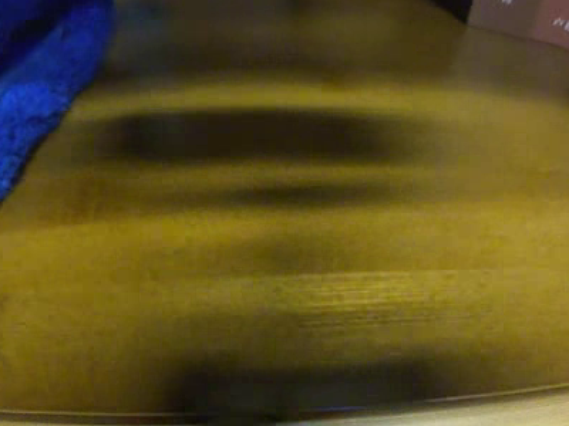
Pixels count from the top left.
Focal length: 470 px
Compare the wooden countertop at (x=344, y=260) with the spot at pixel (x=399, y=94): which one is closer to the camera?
wooden countertop at (x=344, y=260)
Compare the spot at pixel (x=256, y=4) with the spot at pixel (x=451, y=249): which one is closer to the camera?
spot at pixel (x=451, y=249)
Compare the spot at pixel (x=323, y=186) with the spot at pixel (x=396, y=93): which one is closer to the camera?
spot at pixel (x=323, y=186)
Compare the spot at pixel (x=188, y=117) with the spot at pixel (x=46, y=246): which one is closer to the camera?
spot at pixel (x=46, y=246)
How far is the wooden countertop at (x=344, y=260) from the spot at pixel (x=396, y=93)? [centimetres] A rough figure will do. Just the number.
8
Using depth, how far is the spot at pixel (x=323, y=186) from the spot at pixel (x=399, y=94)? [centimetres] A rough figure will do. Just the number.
6
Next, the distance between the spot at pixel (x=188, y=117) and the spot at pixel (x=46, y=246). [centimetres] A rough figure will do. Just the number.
6
